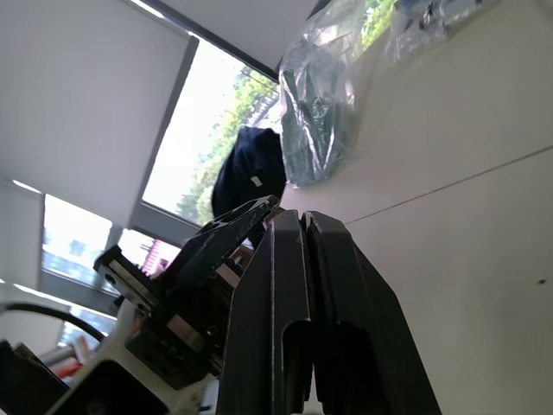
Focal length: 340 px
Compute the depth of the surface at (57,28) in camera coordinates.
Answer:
90.8 centimeters.
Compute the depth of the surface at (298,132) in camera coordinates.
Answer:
53.8 centimeters.
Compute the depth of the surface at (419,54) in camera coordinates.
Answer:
39.7 centimeters.
